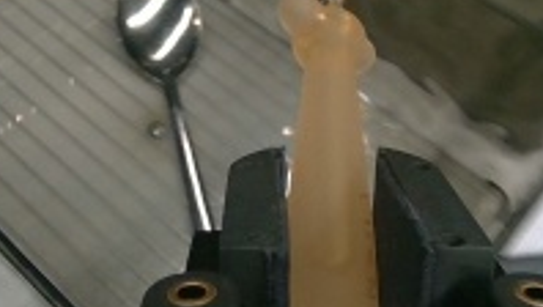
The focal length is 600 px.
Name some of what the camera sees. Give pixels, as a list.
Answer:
- pale amber-handled utensil [327,190]

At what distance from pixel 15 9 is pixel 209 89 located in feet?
0.333

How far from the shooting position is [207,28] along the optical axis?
276mm

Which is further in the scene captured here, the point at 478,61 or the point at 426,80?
the point at 426,80

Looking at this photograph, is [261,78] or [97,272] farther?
[261,78]

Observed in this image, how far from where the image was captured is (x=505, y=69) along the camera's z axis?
0.722 feet

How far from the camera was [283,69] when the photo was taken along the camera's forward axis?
26.6 centimetres

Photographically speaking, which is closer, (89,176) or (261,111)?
(89,176)

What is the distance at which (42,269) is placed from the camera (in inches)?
8.31

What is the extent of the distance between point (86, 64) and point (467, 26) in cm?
15.9

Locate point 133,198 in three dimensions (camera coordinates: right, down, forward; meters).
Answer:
(-0.053, 0.017, 0.228)

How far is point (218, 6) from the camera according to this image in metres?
0.284

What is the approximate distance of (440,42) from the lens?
0.232 meters

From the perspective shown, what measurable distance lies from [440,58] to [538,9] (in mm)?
48

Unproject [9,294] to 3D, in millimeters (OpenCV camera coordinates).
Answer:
(-90, 49, 204)

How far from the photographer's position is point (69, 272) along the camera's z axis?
8.30 inches

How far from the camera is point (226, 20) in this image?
0.280 metres
